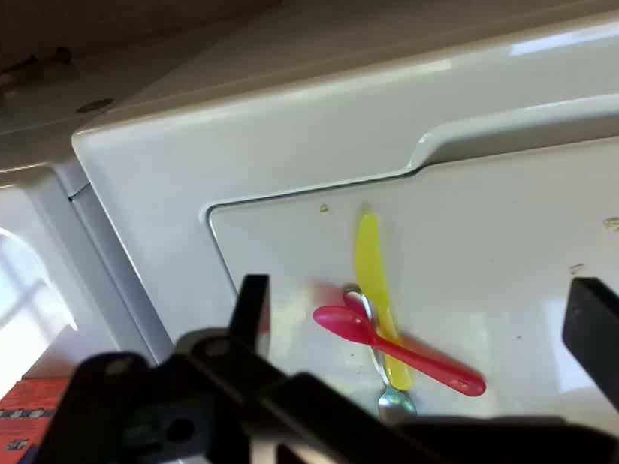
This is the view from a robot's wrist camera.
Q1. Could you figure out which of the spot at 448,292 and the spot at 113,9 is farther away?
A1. The spot at 113,9

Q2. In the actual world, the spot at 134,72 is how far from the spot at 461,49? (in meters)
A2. 0.73 m

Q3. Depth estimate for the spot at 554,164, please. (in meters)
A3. 0.37 m

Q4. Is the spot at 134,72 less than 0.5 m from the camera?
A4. No

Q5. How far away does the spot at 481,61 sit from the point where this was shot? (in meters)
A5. 0.34 m

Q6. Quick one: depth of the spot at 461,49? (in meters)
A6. 0.35 m

